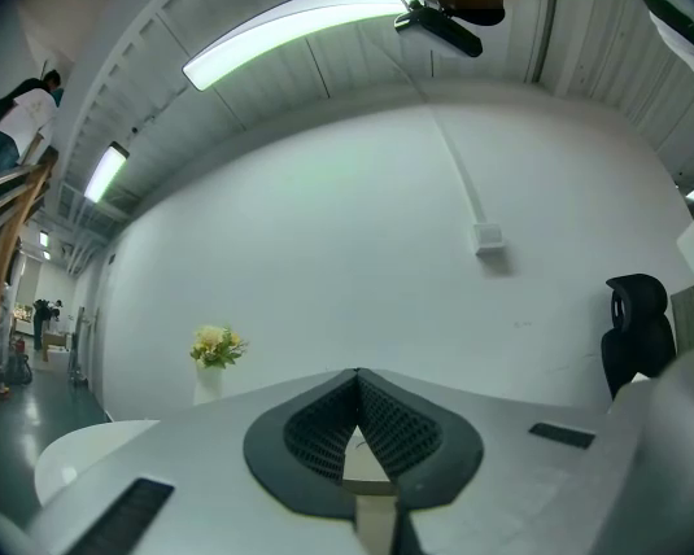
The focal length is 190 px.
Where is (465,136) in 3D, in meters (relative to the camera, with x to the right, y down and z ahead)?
(0.517, -0.629, 0.670)

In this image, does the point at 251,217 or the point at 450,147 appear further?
the point at 251,217

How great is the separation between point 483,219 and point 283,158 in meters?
1.005

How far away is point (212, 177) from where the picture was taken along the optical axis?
1176mm

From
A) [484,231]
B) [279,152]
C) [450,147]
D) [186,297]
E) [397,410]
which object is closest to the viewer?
[397,410]

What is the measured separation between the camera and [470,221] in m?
0.563

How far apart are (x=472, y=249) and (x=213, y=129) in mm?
2021

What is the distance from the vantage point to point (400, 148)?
2.430 ft

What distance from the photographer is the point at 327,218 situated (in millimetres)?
730

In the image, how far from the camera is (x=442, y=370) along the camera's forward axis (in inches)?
18.35

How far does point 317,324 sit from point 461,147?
91.0 centimetres

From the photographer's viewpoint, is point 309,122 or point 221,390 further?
point 309,122

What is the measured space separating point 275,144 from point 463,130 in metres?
1.044

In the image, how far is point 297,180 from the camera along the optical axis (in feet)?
2.796

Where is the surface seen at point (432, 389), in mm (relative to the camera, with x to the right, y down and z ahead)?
(223, 298, 447)

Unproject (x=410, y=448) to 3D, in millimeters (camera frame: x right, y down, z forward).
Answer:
(25, 69, 62)

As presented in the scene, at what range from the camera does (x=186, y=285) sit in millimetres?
896

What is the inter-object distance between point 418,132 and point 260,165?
873mm

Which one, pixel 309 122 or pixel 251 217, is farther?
pixel 309 122

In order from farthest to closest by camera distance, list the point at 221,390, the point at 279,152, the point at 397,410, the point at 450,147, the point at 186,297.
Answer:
the point at 279,152 > the point at 186,297 > the point at 450,147 > the point at 221,390 > the point at 397,410

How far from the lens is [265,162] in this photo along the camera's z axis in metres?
0.996

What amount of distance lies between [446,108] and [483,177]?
533mm

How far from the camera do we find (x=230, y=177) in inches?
42.39
